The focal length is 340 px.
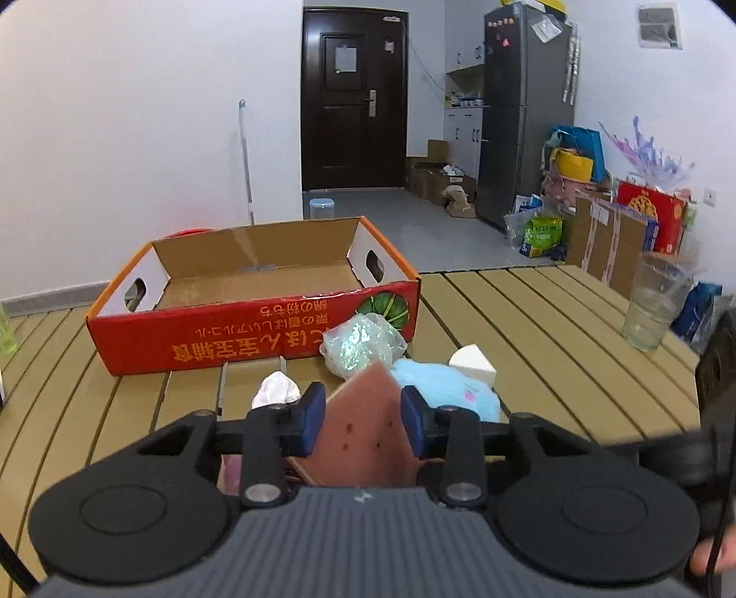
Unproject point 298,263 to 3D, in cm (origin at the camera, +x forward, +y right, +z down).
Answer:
(51.2, -10.0, -6.9)

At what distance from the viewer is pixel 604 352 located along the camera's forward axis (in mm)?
332

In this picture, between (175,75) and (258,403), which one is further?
(175,75)

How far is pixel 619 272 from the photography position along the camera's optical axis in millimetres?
1268

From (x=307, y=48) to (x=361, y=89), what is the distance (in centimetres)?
74.2

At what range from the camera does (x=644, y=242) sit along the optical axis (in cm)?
110.1

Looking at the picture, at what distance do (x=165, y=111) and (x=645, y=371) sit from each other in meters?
1.701

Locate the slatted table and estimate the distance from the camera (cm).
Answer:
(552, 331), 37.1 cm

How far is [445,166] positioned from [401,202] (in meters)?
0.684

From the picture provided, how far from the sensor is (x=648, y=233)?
1.083m

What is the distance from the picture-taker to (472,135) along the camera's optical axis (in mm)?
2917

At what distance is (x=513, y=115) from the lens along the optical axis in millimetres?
1917

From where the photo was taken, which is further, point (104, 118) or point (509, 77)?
point (509, 77)

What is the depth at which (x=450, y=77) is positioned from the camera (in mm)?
3089

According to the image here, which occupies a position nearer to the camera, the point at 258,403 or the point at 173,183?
the point at 258,403

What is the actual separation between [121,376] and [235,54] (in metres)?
1.399

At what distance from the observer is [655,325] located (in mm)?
314

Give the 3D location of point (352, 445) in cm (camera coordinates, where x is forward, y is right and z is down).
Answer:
(15.7, -0.6, 6.6)
